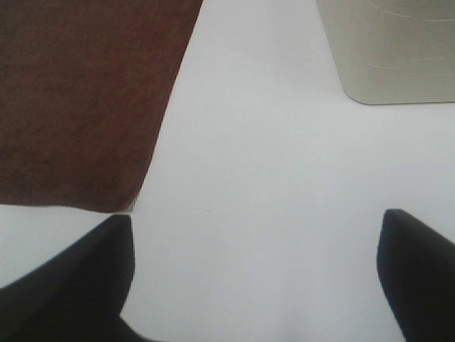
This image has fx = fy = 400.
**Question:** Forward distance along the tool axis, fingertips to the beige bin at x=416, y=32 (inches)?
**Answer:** 11.1 in

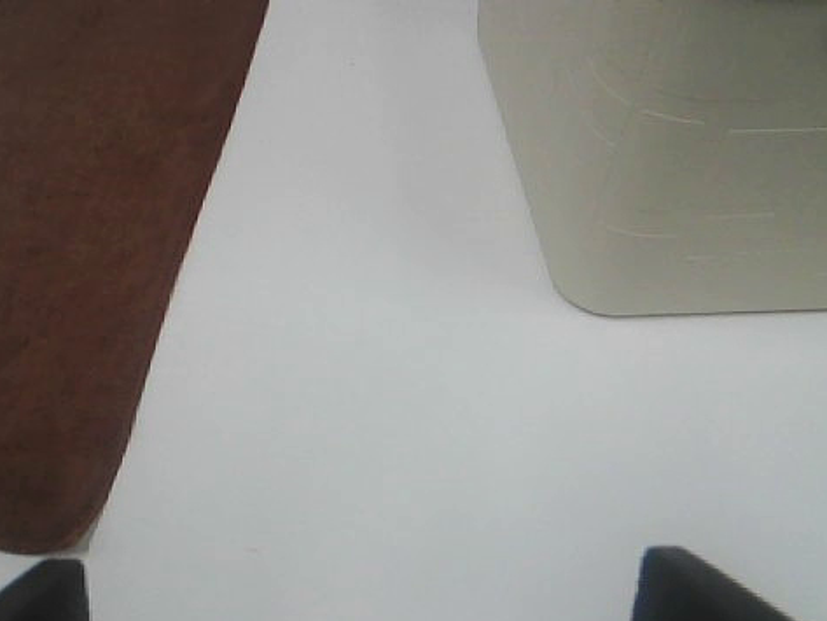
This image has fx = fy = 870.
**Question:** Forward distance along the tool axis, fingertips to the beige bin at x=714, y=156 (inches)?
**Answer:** 11.1 in

